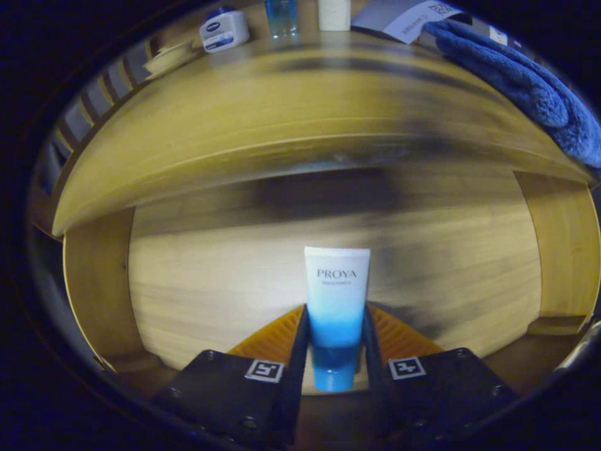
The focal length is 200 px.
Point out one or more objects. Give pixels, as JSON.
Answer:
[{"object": "white-to-blue cosmetic tube", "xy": [337, 301]}, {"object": "blue lid", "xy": [220, 11]}, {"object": "blue fluffy towel", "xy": [532, 94]}, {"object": "wooden countertop", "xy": [256, 119]}, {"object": "white container", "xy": [334, 14]}, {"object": "small blue bottle", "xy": [280, 17]}]

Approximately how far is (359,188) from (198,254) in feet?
0.548

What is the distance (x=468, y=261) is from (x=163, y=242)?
313 mm

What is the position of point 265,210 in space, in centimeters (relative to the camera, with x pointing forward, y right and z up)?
(18.2, -3.2, 1.5)

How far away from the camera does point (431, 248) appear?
0.488 feet

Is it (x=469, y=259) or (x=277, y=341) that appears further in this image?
(x=469, y=259)

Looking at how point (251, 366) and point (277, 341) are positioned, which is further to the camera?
point (277, 341)

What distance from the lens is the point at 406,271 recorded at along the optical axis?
0.482 feet

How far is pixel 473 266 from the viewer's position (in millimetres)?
135

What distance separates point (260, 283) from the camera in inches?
6.44

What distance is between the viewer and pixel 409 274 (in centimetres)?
14.6

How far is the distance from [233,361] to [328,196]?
15.5 cm

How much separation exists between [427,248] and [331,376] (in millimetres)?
146

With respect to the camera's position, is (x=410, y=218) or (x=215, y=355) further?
(x=410, y=218)

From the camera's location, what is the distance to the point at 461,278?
0.135 m

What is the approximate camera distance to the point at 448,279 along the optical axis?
138mm

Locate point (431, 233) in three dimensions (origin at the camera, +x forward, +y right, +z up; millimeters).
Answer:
(153, 113, -7)

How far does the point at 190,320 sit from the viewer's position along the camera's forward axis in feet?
0.535
